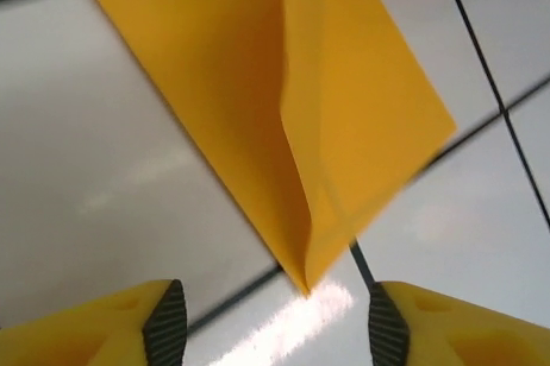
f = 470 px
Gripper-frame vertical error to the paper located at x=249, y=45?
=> Up 3.0 cm.
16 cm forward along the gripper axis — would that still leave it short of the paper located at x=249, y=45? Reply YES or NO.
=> NO.
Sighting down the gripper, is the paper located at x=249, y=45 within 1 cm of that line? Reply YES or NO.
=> NO.
